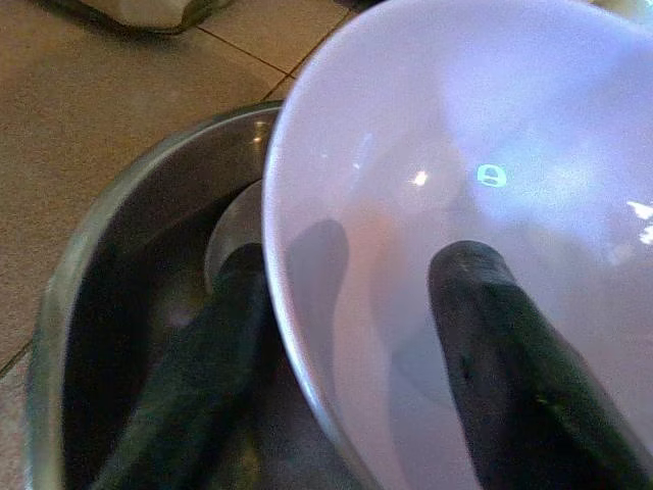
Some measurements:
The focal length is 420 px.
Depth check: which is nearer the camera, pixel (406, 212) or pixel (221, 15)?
I'd say pixel (406, 212).
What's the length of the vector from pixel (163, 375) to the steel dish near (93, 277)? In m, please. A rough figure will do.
Around 0.07 metres, point to point.
